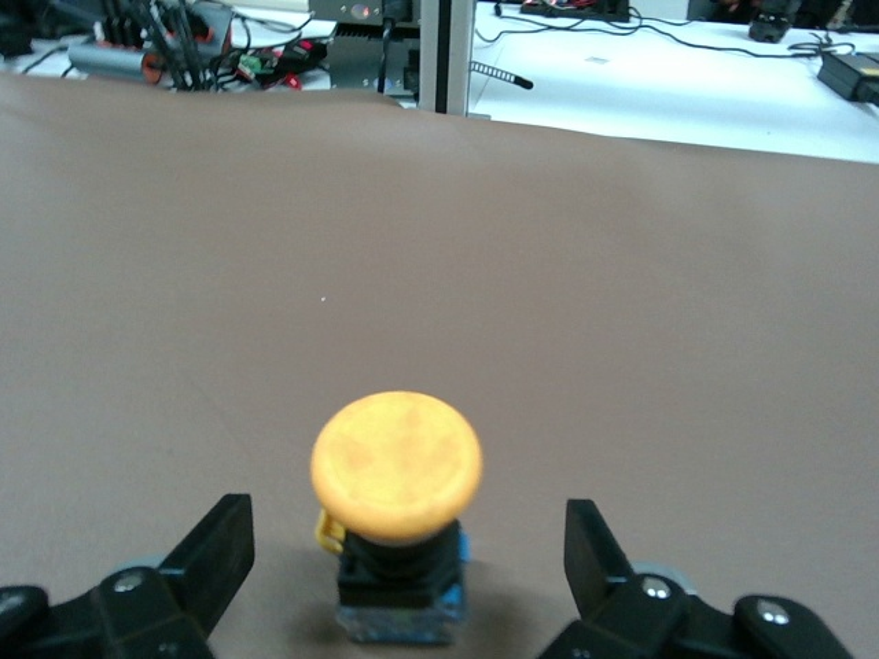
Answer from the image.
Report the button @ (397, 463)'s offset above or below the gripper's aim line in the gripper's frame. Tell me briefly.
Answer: Looks like 40 millimeters up.
